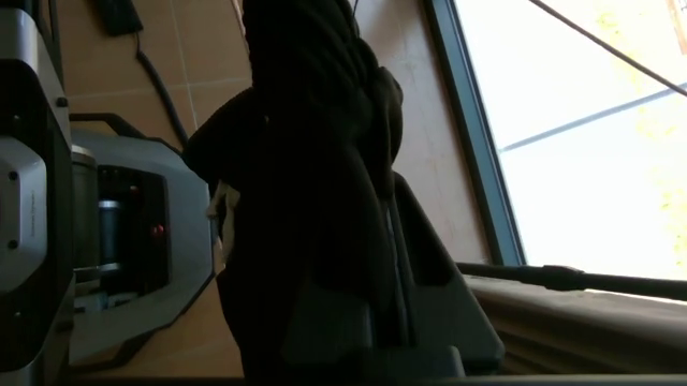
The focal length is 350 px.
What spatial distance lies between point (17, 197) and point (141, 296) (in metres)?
0.583

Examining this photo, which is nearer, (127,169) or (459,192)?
(127,169)

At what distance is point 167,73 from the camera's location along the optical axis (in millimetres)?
1094

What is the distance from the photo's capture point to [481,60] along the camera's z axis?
4.595 feet

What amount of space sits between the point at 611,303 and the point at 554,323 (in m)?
0.138

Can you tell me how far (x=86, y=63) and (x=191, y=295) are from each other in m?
0.790

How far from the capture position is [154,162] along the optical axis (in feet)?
2.728

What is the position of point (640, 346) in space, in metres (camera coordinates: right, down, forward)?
(0.566, 0.293, 0.652)

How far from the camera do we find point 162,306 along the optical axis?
2.628ft

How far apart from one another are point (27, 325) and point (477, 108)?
1.377 meters

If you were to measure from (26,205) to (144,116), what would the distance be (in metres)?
0.860

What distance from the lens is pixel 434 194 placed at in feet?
4.171

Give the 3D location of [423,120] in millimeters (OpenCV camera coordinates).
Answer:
(304, -271, 1301)

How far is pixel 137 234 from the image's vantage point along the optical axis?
0.835 m

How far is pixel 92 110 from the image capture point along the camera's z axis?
40.28 inches

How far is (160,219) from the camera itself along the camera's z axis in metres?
0.829

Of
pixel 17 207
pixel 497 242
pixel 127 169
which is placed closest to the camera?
pixel 17 207

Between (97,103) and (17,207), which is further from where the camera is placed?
(97,103)

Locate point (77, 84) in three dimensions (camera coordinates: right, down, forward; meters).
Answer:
(-0.791, -0.325, 1.026)

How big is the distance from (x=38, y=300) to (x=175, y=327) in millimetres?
779

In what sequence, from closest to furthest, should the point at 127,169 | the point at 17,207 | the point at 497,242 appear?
1. the point at 17,207
2. the point at 127,169
3. the point at 497,242

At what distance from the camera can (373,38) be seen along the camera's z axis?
1296 millimetres

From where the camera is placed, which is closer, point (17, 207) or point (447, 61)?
point (17, 207)
